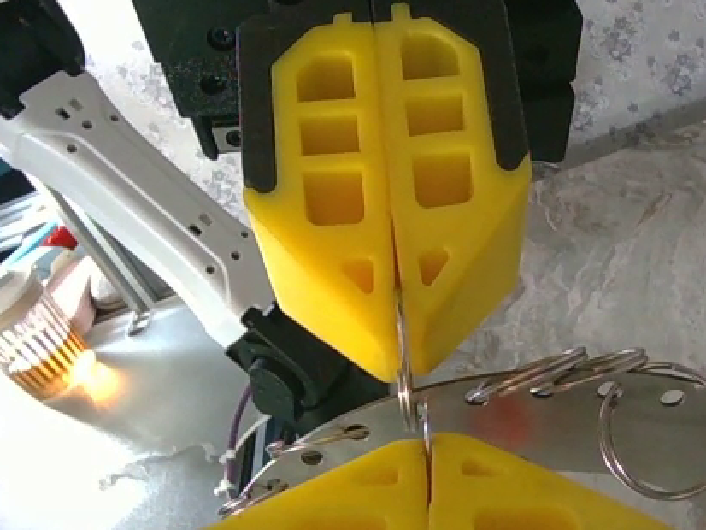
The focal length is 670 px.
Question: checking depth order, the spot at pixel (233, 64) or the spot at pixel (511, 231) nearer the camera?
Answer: spot at pixel (511, 231)

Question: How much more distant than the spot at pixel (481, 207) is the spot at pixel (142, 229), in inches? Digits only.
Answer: 12.3

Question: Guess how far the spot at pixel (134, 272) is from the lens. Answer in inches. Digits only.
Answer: 31.7

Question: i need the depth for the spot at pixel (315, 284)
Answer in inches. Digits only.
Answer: 4.4

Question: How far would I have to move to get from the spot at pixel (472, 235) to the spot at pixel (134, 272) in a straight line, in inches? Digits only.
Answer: 29.4

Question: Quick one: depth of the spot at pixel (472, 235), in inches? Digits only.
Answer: 4.3

